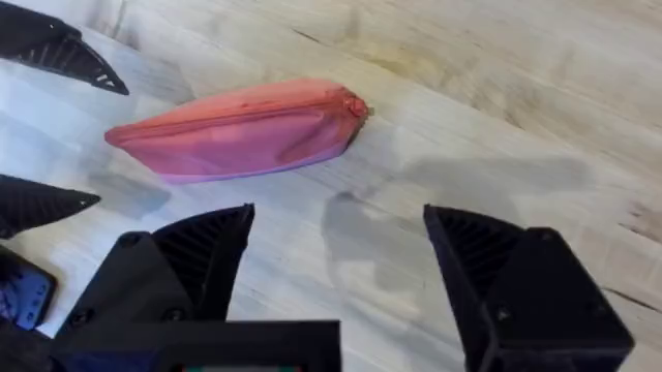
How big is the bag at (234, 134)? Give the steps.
Actual size ≈ 22.1 cm
Edge pixels: (130, 153), (367, 110)
Apparent size = √((367 − 130)² + (153 − 110)²) = 241 px
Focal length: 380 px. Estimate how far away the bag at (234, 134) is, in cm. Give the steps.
Distance from the camera = focal length × actual size ÷ apparent size = 380 × 22.1 ÷ 241 = 34.8 cm
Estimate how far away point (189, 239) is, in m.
0.15
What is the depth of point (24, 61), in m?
0.28
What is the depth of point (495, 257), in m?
0.14
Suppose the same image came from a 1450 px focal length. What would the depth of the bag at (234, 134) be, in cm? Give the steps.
Distance from the camera = focal length × actual size ÷ apparent size = 1450 × 22.1 ÷ 241 = 133.0 cm
